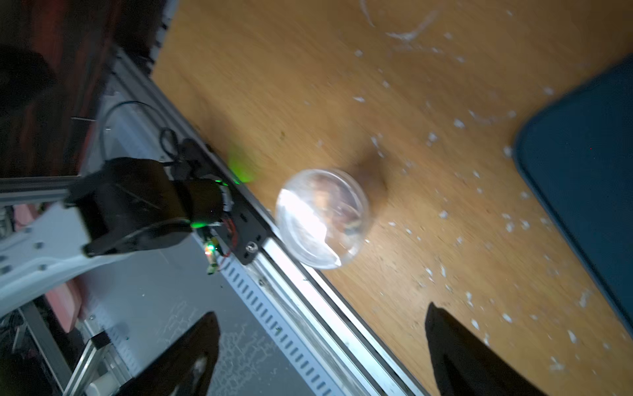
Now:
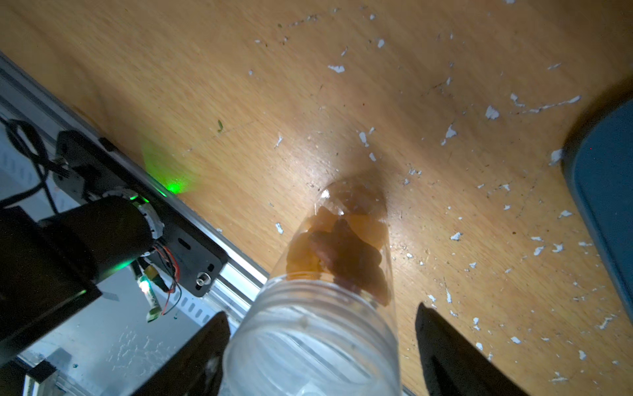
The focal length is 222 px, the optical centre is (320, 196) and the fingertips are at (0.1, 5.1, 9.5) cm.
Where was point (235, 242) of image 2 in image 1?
[279, 219]
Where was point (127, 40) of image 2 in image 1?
[237, 86]
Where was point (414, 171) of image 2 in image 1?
[409, 163]
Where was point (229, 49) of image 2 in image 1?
[295, 90]
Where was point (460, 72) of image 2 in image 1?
[436, 99]
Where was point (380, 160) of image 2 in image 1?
[386, 156]
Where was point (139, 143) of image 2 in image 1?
[228, 147]
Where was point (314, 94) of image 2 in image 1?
[344, 114]
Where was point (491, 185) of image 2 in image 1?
[465, 173]
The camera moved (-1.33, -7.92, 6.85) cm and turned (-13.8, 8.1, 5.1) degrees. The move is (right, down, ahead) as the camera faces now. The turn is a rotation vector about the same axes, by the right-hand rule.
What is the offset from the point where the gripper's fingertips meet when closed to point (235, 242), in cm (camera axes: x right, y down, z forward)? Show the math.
Same point in image 1: (279, 219)
Lens distortion: small
Corrected for the turn = (279, 219) rotated by (13.8, -8.1, -5.1) degrees = (245, 170)
Shift in y = 170 - 242 = -72 px
Pixels from centre = 170 - 196 = -26 px
Depth = (focal length · move down - pixels from centre · move ahead) / shift = (222 · (-7.92) - (-26) · 6.85) / (-72) = (-1758.24 - (-178.1)) / (-72) = -1580.14 / (-72) = 21.9 cm
Right of the camera ≈ -8.4 cm
Down from the camera ≈ 4.2 cm
From the fingertips = (right, down, depth) - fingertips = (-8.4, 4.2, 21.9) - (0.1, 5.1, 9.5) = (-8.5, -0.9, 12.4) cm
Between the fingers? no
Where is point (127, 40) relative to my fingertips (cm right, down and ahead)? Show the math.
Same point in image 1: (237, 86)
Lens distortion: small, but non-square pixels can throw off triangulation
Depth ≈ 18.0 cm
Right of the camera ≈ -15.8 cm
Down from the camera ≈ -11.8 cm
From the fingertips = (right, down, depth) - fingertips = (-15.8, -11.8, 18.0) - (0.1, 5.1, 9.5) = (-15.9, -16.9, 8.5) cm
Between the fingers? no
